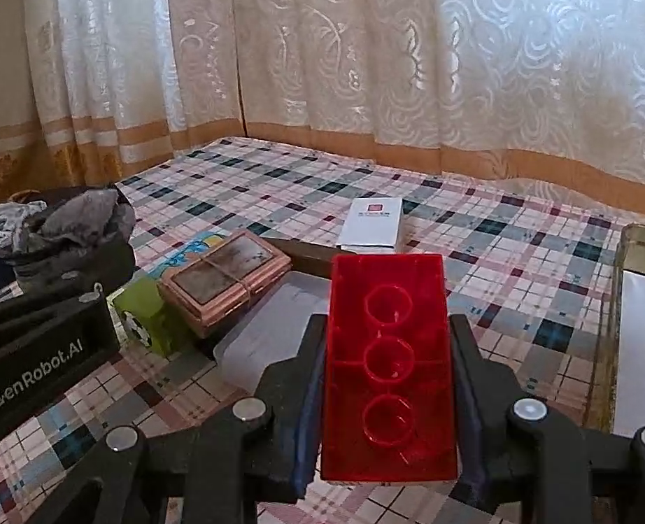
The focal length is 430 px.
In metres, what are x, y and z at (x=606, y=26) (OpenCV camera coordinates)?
(0.238, -0.199, 0.267)

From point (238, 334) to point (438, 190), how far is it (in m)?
0.27

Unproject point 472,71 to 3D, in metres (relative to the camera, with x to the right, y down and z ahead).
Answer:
(0.139, -0.179, 0.358)

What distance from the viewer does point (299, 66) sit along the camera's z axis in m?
0.50

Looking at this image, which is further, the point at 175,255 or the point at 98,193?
the point at 175,255

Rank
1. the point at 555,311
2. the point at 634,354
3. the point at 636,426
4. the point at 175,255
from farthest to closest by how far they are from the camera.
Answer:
the point at 175,255 → the point at 555,311 → the point at 634,354 → the point at 636,426

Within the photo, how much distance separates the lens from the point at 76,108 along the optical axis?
89.3 cm

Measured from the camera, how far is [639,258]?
0.23 m

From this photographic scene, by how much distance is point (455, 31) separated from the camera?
34.1 centimetres

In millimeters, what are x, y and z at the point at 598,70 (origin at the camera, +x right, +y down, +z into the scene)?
(240, -166, 293)

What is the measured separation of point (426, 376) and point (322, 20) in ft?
1.48

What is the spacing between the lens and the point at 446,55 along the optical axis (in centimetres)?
36.2

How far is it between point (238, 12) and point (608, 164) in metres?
0.49

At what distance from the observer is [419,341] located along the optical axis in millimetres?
107

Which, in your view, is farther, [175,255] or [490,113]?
[490,113]

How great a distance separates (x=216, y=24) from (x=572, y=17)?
1.515 feet

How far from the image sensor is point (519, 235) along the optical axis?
0.33 meters

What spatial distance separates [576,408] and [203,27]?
24.42 inches

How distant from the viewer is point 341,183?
44.7 centimetres

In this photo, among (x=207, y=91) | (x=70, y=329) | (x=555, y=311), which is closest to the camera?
(x=70, y=329)

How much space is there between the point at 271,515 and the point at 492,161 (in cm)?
37.3

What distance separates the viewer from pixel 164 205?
1.436 feet

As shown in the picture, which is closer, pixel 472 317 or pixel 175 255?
pixel 472 317
